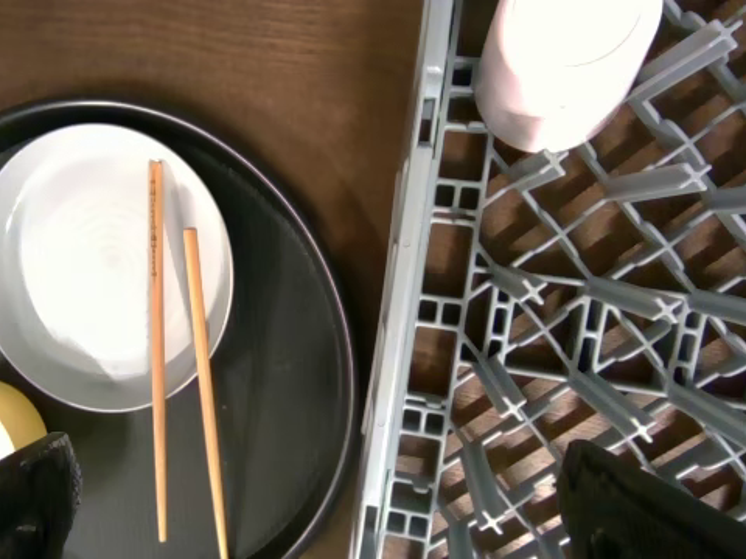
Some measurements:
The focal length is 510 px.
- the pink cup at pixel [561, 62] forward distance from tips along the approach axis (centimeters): 14
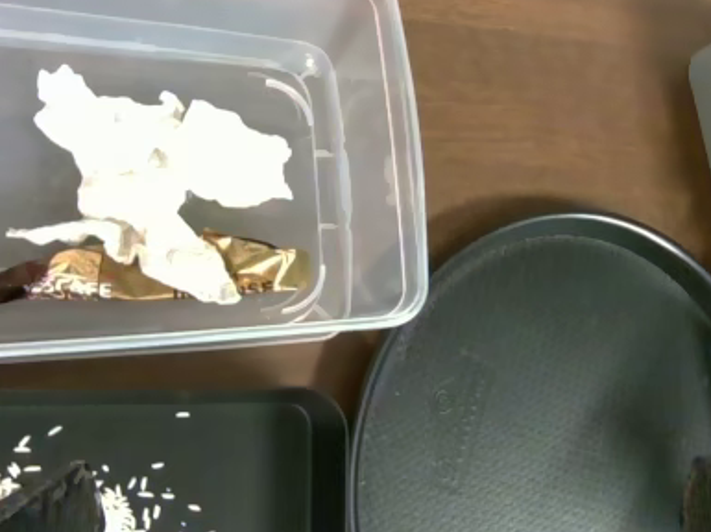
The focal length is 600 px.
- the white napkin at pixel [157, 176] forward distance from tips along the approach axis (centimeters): 23
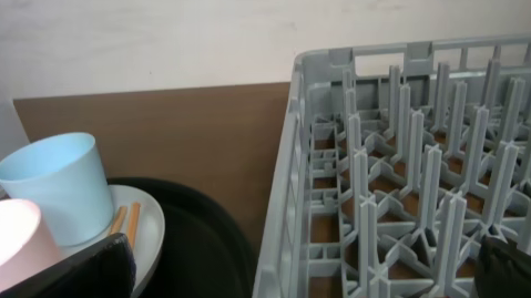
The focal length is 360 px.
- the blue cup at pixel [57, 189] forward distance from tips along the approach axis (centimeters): 16
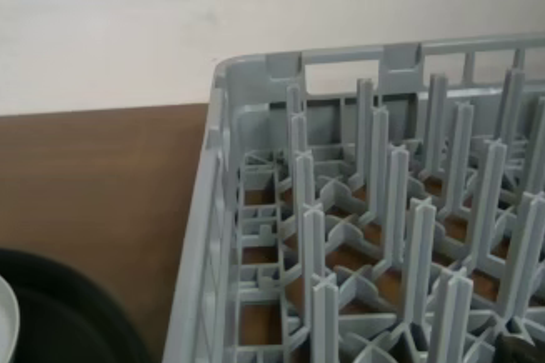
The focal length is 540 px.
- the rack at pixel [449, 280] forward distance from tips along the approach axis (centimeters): 10
